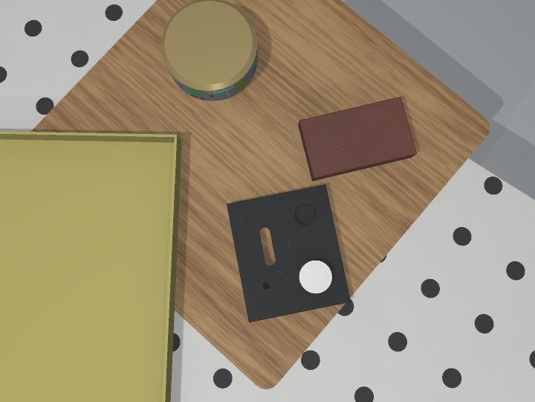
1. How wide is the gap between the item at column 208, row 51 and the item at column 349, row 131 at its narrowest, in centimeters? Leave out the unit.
6.1
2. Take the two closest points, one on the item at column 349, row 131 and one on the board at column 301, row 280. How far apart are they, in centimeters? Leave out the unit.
0.6
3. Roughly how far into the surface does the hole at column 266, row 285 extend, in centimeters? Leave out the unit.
0.7
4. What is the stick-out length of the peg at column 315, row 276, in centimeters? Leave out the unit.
0.7
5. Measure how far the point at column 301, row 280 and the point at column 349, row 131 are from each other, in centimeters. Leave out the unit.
13.8
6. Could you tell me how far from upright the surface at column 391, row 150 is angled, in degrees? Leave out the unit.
90
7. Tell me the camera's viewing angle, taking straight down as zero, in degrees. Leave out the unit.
7
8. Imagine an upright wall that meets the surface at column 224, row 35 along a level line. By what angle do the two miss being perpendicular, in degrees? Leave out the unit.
0
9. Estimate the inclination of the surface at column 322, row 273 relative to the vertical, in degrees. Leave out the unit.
90
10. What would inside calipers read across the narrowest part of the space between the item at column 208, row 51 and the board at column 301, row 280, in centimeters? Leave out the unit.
9.7
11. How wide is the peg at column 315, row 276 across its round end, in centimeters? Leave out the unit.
2.8
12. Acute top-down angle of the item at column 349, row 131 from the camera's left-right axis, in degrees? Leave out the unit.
13
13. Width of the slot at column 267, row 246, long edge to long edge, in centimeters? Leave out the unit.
0.9
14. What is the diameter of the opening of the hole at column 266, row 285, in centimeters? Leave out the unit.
0.7
